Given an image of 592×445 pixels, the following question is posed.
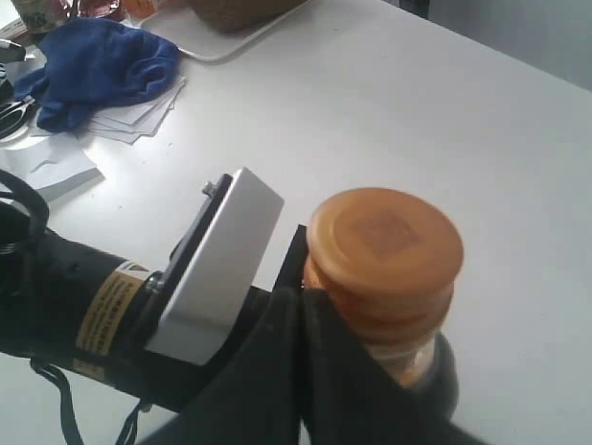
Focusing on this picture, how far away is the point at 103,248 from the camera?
43.5 centimetres

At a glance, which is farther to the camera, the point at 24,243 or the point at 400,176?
the point at 400,176

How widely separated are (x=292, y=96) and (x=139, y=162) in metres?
0.194

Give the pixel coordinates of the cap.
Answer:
[383,241]

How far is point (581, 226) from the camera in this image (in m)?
0.411

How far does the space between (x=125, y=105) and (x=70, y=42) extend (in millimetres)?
113

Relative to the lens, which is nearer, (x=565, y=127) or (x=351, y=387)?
(x=351, y=387)

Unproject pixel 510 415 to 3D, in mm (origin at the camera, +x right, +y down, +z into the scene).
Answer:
(141, 126, 320)

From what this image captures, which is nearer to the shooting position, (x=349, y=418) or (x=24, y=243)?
(x=349, y=418)

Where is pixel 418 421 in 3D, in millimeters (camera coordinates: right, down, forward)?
(17, 27, 67)

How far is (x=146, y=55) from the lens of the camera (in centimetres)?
57.9

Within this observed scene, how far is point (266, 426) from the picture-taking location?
6.4 centimetres

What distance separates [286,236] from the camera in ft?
1.391

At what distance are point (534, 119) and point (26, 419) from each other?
0.533m

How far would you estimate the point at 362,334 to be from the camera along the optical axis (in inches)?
5.04

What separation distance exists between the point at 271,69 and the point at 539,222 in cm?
36.4

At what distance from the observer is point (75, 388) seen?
35.3 cm

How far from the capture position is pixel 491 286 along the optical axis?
38.1 centimetres
